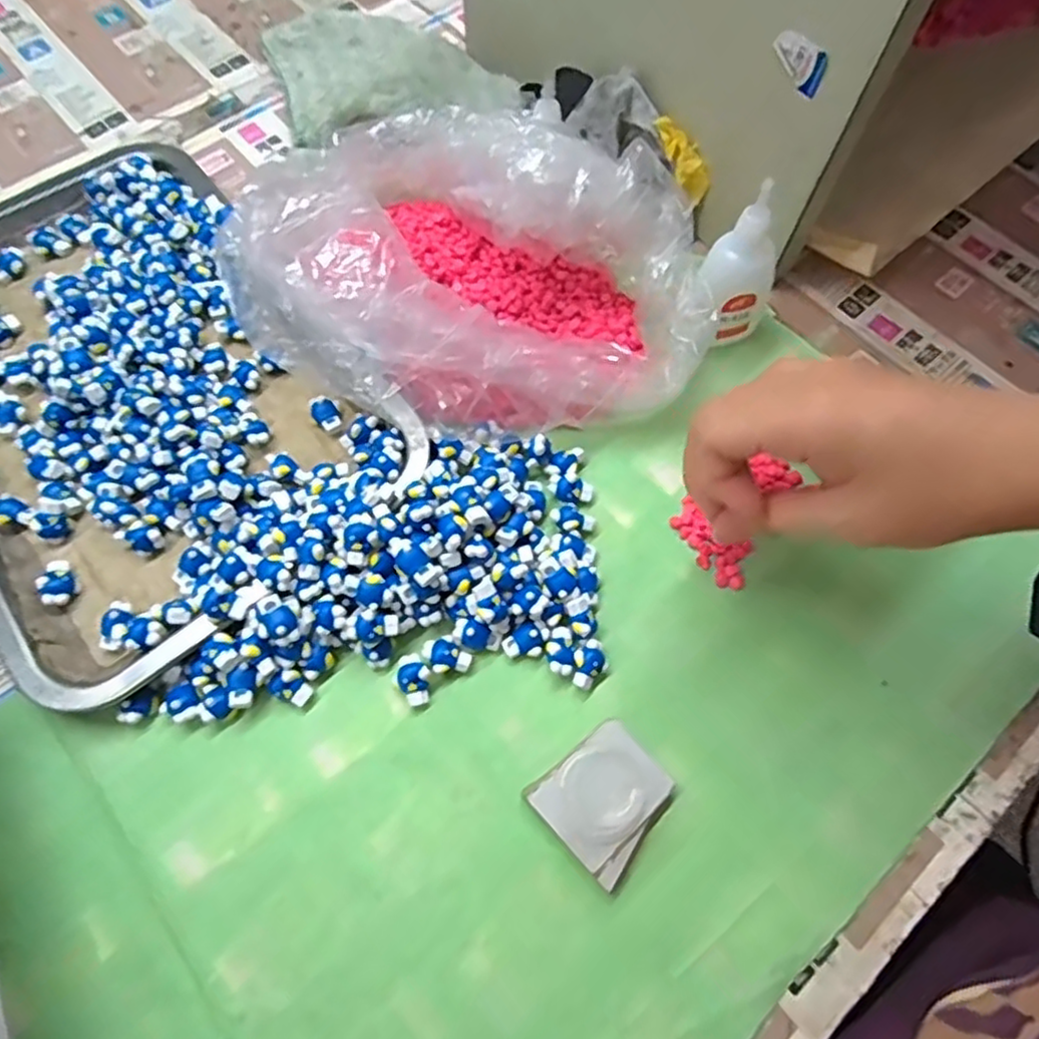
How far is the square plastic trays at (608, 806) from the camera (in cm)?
28.0
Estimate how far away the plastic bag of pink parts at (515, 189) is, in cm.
35.0
